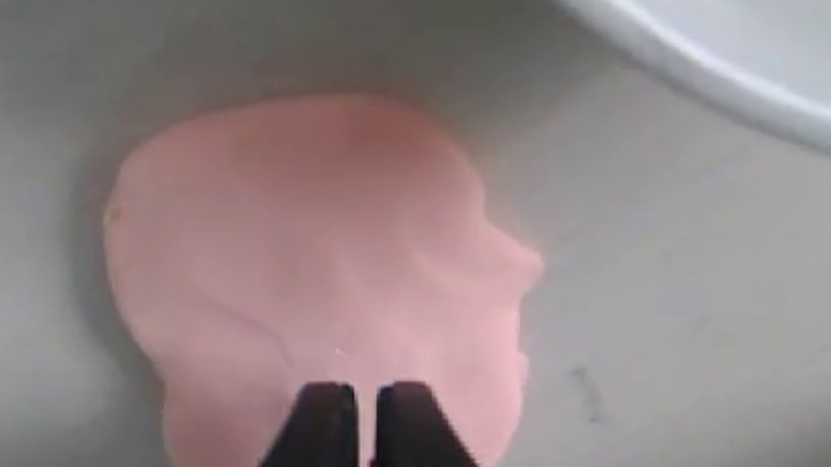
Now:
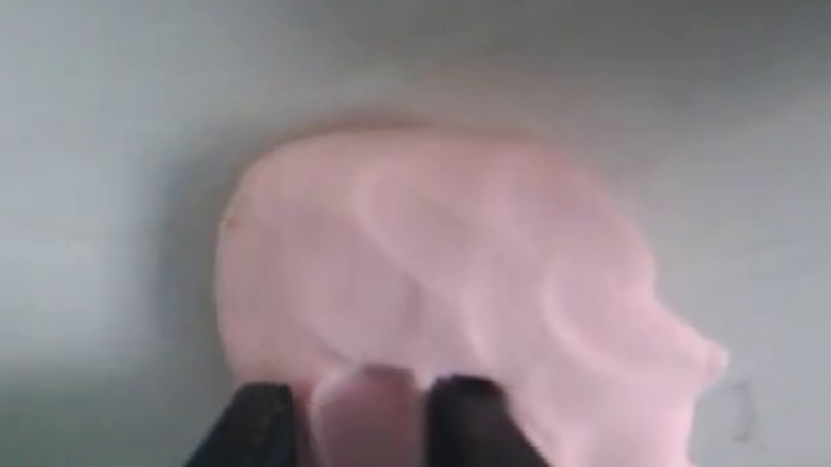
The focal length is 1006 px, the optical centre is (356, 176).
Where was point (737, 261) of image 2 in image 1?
[538, 261]
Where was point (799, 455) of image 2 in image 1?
[648, 423]
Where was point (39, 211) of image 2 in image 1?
out of view
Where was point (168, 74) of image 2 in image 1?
out of view
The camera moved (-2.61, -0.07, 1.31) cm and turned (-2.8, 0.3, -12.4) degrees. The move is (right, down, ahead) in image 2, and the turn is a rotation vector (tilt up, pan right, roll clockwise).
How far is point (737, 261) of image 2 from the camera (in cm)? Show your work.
Same point in image 1: (538, 261)
Lens distortion: small
Corrected for the turn = (538, 261) rotated by (2.8, -0.3, 12.4) degrees = (515, 248)
Disparity in x = 515 - 737 = -222 px
Pixels from centre = 515 - 356 = 159 px
Depth = (focal length * move right - pixels from centre * move ahead) / disparity = (1006 * (-2.61) - 159 * 1.31) / (-222) = (-2625.66 - 208.29) / (-222) = -2833.95 / (-222) = 12.8 cm
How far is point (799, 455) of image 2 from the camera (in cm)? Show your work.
Same point in image 1: (648, 423)
Lens distortion: small
Corrected for the turn = (648, 423) rotated by (2.8, -0.3, 12.4) degrees = (585, 427)
Disparity in x = 585 - 799 = -214 px
Pixels from centre = 585 - 356 = 229 px
Depth = (focal length * move right - pixels from centre * move ahead) / disparity = (1006 * (-2.61) - 229 * 1.31) / (-214) = (-2625.66 - 299.99) / (-214) = -2925.65 / (-214) = 13.7 cm
